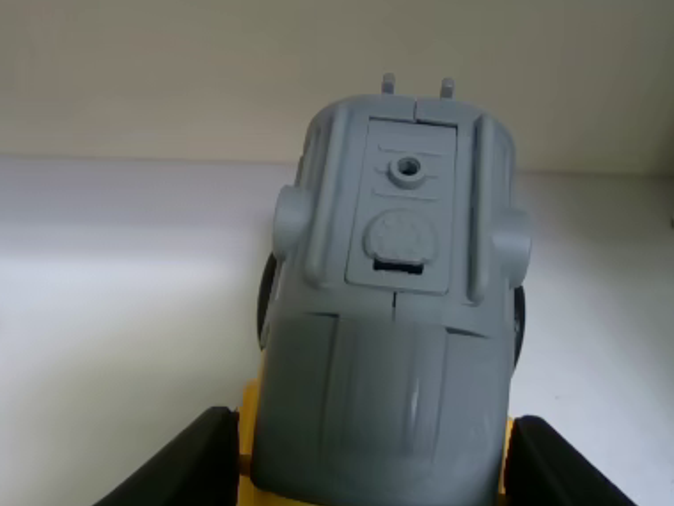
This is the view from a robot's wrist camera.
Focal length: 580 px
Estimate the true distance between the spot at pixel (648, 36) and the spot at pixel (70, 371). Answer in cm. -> Around 23.1 cm, point to point.
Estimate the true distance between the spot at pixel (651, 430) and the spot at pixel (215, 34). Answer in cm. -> Around 19.9 cm, point to point.
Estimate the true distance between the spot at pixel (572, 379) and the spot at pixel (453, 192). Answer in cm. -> Around 10.4 cm, point to point.
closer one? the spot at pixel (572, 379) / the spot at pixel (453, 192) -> It's the spot at pixel (453, 192).
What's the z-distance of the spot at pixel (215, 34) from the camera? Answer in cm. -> Roughly 21.7 cm.
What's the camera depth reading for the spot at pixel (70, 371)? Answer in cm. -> Somewhere near 18.0 cm.
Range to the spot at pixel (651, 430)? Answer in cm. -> I'd say 16.3 cm.
